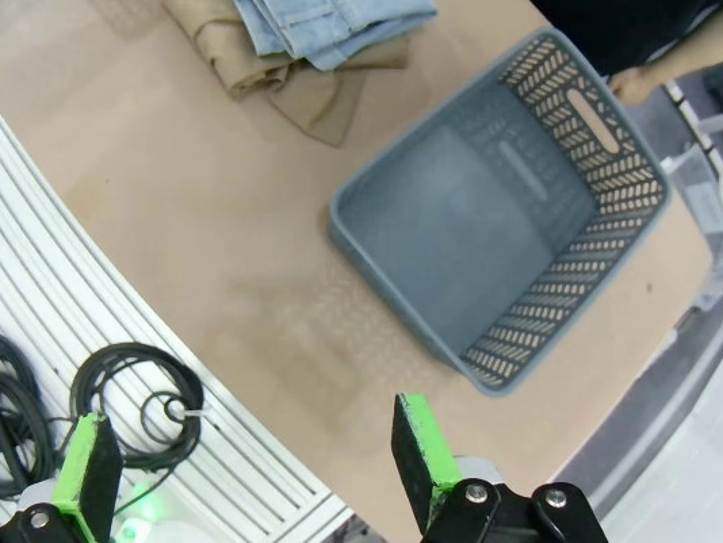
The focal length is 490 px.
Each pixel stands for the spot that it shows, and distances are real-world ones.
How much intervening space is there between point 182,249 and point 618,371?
54.6cm

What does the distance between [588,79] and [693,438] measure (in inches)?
61.33

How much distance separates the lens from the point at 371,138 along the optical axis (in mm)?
524

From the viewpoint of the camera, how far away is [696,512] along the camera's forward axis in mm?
1134

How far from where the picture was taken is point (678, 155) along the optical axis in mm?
1645

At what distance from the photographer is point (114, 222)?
47.4cm

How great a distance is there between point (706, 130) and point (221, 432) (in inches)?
80.40

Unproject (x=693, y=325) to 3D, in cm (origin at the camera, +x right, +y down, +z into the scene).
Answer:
(133.0, 20.0, 163.1)

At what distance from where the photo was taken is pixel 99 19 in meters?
0.476

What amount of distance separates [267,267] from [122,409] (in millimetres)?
313

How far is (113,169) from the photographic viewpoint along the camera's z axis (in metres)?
0.476

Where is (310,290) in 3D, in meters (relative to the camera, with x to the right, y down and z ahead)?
(-0.053, 0.020, 0.506)

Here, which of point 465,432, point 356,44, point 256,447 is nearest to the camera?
point 356,44

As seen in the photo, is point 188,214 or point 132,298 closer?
point 188,214

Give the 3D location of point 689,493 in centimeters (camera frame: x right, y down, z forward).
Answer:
(107.4, 70.5, 121.5)

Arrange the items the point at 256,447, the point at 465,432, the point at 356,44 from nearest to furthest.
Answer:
the point at 356,44 < the point at 465,432 < the point at 256,447

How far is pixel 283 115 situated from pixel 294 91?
0.029 metres

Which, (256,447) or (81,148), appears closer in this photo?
(81,148)

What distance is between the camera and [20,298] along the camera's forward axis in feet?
1.893

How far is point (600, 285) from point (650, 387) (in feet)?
4.984

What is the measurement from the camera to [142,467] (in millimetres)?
586

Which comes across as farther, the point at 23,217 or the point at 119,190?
the point at 23,217

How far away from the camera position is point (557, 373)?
0.549m
